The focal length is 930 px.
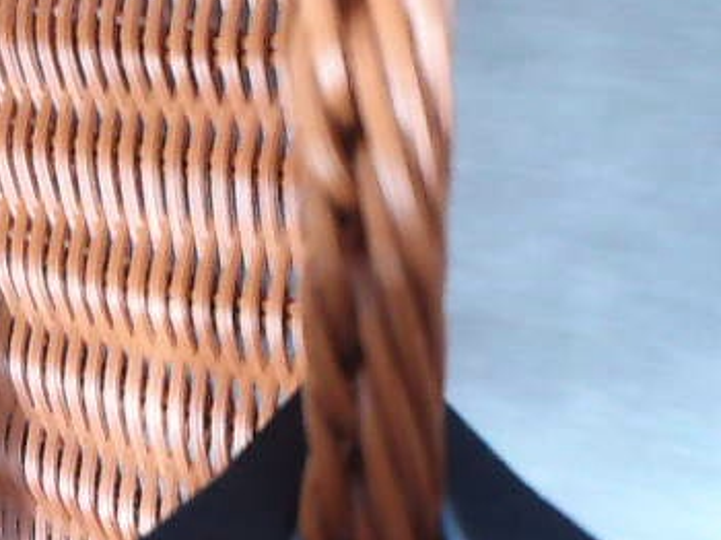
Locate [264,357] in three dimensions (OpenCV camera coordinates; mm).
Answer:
(-18, 17, 177)

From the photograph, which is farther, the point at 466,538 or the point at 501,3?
the point at 501,3

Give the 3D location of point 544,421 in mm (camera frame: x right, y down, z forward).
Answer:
(46, 38, 234)

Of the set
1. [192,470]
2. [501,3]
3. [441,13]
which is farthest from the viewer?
[501,3]

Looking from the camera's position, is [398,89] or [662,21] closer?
[398,89]

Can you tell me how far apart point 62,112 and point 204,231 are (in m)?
0.04

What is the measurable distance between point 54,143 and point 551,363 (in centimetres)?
12.6

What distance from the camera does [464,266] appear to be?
22.9cm

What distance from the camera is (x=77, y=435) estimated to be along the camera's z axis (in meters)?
0.20

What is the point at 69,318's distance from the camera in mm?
199

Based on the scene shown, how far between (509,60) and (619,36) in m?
0.03

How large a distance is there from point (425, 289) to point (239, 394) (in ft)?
0.34

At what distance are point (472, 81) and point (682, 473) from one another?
10.7 cm

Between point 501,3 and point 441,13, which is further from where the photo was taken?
point 501,3

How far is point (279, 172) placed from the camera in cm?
17.0

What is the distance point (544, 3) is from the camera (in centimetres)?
20.7

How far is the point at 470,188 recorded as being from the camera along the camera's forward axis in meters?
0.22

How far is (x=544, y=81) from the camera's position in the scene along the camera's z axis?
21.2 cm

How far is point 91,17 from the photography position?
0.18 meters

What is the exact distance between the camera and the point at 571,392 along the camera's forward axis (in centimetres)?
23.0

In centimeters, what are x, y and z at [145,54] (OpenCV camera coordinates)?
(-4.2, -4.2, 17.9)

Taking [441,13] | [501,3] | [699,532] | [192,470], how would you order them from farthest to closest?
[699,532], [501,3], [192,470], [441,13]

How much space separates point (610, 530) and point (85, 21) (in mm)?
172
